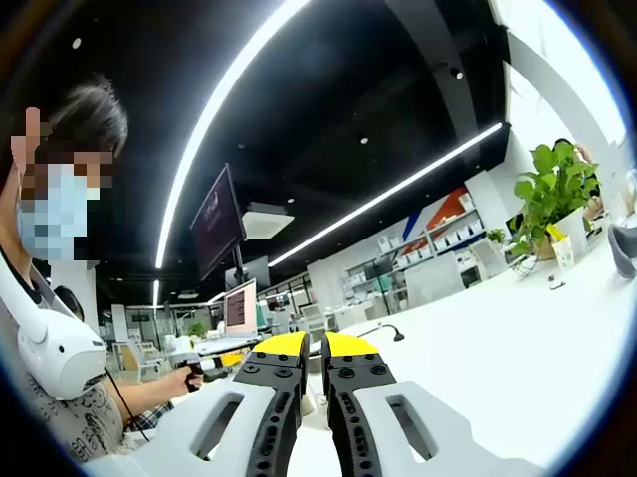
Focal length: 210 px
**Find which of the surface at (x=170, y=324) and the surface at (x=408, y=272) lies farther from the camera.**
Between the surface at (x=170, y=324) and the surface at (x=408, y=272), the one lying at greater depth is the surface at (x=170, y=324).

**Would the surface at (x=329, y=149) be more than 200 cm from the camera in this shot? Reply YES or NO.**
YES

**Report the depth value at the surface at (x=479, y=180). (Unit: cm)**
In camera coordinates, the surface at (x=479, y=180) has a depth of 385 cm.

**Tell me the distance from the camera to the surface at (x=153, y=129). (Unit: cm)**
The distance between the lens and the surface at (x=153, y=129) is 159 cm.

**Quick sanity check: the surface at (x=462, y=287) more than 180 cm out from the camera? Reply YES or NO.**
NO

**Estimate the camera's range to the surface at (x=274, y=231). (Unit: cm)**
Along the camera's viewing axis, the surface at (x=274, y=231) is 394 cm out.

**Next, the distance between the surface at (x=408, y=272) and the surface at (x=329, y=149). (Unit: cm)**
The Euclidean distance from the surface at (x=408, y=272) to the surface at (x=329, y=149) measures 216 cm.

